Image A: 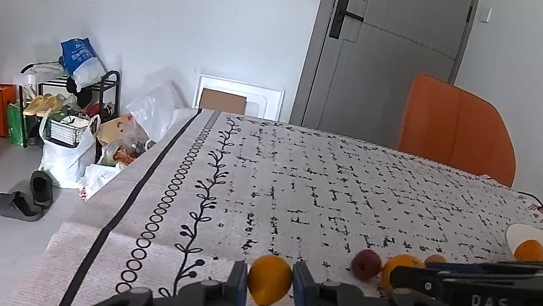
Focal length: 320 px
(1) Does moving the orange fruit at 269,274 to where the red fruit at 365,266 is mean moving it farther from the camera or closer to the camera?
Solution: Farther.
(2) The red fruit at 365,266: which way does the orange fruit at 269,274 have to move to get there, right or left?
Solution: Right.
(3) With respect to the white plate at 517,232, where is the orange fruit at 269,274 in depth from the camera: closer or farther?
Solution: Closer.
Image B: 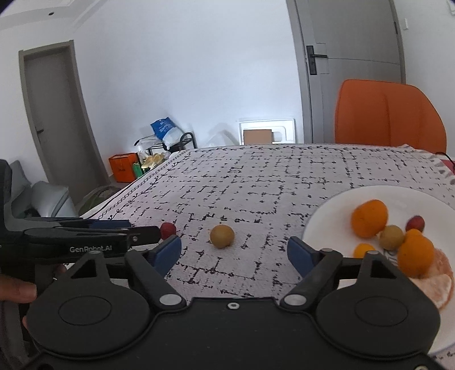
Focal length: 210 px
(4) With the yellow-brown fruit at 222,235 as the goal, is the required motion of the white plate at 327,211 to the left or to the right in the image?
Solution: Left.
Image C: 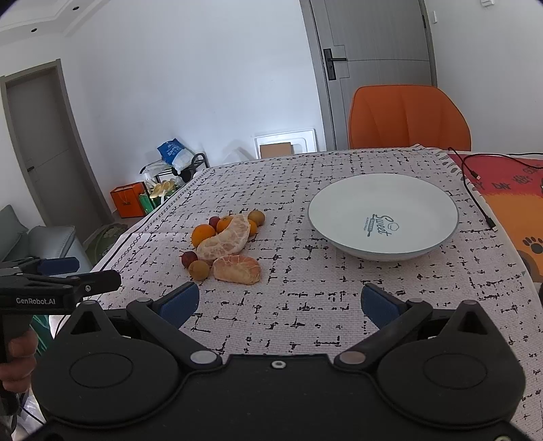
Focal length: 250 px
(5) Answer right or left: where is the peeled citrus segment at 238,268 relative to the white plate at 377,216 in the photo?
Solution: Left.
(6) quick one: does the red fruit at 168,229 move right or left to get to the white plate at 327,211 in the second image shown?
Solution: Right.
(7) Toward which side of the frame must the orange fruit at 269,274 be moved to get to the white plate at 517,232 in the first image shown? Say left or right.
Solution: Right.
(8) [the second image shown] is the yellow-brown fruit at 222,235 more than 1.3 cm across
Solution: Yes.
